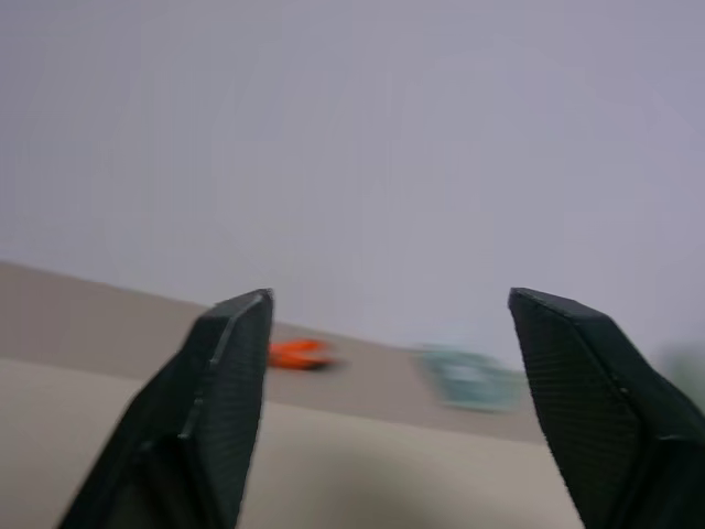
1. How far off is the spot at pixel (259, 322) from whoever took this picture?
approximately 0.092 m
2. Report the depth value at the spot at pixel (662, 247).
approximately 0.801 m
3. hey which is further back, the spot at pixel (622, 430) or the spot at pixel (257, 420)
the spot at pixel (257, 420)
